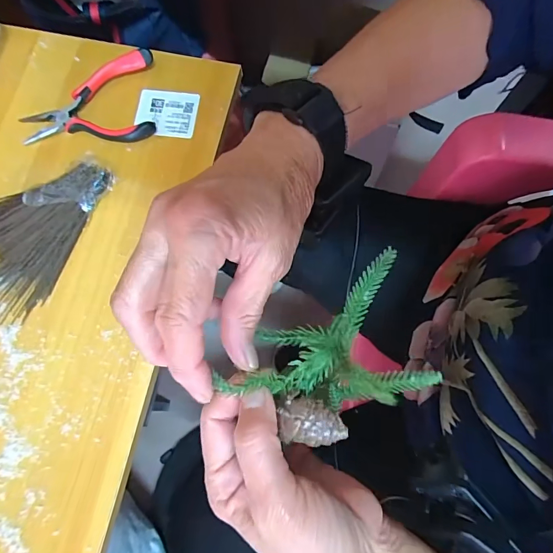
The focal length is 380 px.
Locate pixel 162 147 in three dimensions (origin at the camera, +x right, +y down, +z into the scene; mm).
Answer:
(-110, -124, 366)

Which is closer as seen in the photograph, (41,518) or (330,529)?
(330,529)

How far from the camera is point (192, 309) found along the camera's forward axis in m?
0.156

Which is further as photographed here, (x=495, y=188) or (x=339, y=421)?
(x=495, y=188)

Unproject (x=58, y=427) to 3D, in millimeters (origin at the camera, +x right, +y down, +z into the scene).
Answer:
(-177, 123, 309)

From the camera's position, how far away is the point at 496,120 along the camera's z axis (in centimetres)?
36.0

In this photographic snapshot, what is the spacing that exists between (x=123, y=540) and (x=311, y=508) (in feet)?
1.922

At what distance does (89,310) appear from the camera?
0.329 m

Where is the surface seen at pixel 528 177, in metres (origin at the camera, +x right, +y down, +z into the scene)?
(0.245, -0.096, 0.370)

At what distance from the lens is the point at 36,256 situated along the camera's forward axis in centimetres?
33.8

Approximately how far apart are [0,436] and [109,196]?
219 mm

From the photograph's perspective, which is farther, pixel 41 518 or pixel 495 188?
pixel 495 188

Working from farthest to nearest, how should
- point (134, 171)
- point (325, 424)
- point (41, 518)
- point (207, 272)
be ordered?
1. point (134, 171)
2. point (41, 518)
3. point (325, 424)
4. point (207, 272)

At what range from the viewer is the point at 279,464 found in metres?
0.172

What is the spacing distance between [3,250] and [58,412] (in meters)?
0.152

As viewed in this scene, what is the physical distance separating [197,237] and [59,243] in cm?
24.6

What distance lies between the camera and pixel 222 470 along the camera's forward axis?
19.5cm

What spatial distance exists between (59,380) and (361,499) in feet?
0.838

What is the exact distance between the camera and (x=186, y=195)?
16.2cm

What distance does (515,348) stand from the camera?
0.786 feet

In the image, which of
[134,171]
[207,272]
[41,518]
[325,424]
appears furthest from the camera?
[134,171]

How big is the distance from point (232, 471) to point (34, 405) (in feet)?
0.696

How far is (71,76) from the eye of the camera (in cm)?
39.1
